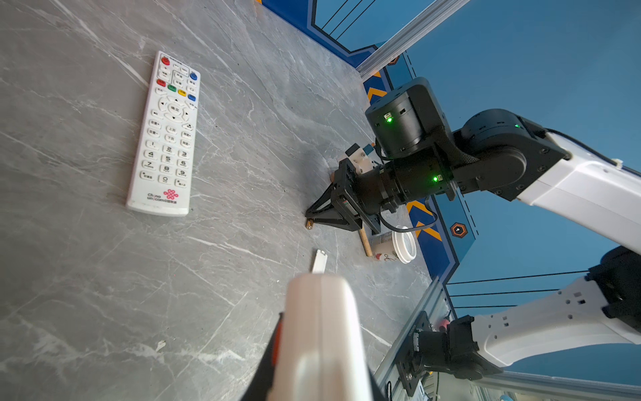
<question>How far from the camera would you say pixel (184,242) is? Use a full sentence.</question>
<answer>From where the picture was taken, pixel (184,242) is about 0.234 m away.</answer>
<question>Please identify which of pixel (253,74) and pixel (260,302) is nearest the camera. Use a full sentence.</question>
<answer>Weighing pixel (253,74) against pixel (260,302) for camera distance, the nearer is pixel (260,302).</answer>
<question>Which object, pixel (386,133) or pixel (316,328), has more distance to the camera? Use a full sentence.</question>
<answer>Comparing pixel (386,133) with pixel (316,328), the object at greater depth is pixel (386,133).</answer>
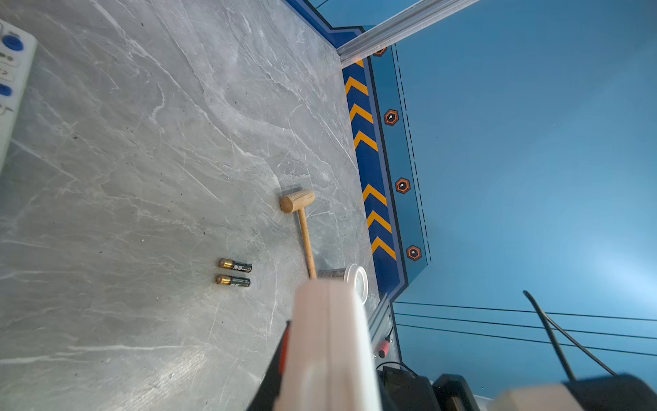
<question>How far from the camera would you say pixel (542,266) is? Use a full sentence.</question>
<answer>From where the picture was taken, pixel (542,266) is about 0.564 m away.</answer>
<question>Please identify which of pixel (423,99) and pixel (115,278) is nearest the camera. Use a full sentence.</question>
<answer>Weighing pixel (423,99) against pixel (115,278) for camera distance, the nearer is pixel (115,278).</answer>
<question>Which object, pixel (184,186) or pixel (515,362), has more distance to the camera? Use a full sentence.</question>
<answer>Comparing pixel (184,186) with pixel (515,362), the object at greater depth is pixel (515,362).</answer>
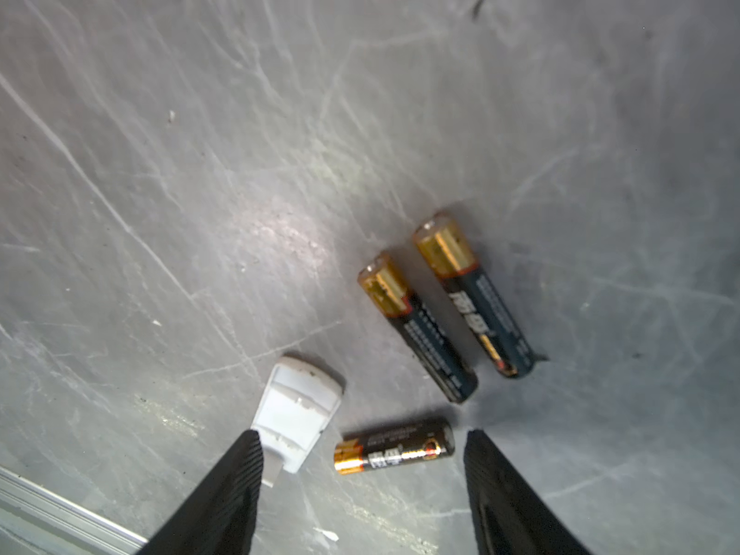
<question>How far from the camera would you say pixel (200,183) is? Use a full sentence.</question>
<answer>From where the picture was taken, pixel (200,183) is about 0.083 m away.</answer>
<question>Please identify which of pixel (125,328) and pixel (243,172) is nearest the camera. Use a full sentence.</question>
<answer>Weighing pixel (125,328) against pixel (243,172) for camera distance, the nearer is pixel (243,172).</answer>
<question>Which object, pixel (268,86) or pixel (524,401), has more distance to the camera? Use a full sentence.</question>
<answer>Comparing pixel (268,86) with pixel (524,401), the object at greater depth is pixel (524,401).</answer>
